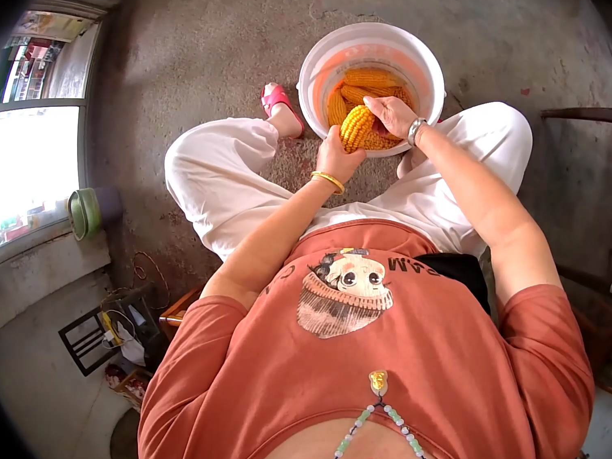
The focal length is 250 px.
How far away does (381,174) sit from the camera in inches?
31.42

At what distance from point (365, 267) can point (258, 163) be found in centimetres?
44.7

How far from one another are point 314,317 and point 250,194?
31.7 cm

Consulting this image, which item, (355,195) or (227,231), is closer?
(227,231)

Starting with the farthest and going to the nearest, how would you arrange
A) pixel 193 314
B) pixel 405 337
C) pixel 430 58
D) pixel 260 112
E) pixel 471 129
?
pixel 260 112
pixel 430 58
pixel 471 129
pixel 193 314
pixel 405 337

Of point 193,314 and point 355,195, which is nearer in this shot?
point 193,314

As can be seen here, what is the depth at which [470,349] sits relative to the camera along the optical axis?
15.4cm

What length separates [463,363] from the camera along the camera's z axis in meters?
0.14

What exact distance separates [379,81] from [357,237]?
52.4 centimetres

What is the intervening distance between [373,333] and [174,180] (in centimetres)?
45.5

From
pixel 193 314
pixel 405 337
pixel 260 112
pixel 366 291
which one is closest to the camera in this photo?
pixel 405 337

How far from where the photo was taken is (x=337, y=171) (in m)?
0.40

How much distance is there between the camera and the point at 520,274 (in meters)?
0.20

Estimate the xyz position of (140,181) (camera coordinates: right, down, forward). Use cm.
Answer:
(-82.4, -22.8, 102.4)

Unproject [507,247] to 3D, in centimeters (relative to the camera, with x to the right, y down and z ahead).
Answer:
(25.8, 2.4, 24.7)

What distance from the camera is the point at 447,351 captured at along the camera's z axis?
0.519 feet

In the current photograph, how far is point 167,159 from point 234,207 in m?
0.19

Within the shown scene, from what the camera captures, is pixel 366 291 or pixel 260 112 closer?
pixel 366 291

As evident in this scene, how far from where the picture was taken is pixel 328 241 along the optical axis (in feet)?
1.13

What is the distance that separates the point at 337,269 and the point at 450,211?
9.26 inches

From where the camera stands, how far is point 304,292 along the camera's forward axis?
249 mm

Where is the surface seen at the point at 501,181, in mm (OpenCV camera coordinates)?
(270, -68, 267)

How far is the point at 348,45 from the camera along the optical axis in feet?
1.55
